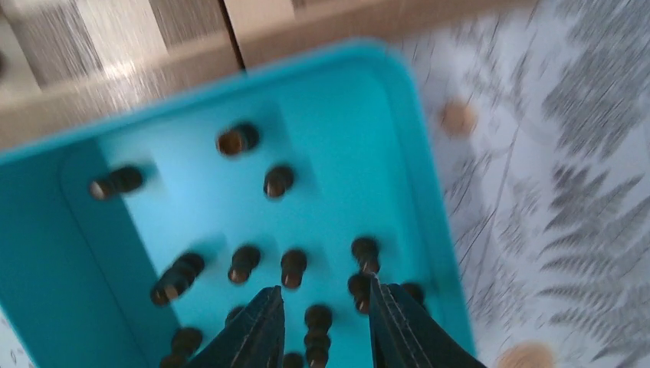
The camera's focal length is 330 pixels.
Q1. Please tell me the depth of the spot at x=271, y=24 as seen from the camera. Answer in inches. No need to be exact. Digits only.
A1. 6

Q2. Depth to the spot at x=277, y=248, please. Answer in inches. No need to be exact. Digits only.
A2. 7

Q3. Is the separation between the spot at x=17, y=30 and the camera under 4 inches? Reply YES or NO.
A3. NO

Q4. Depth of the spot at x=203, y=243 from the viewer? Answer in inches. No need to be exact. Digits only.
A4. 7

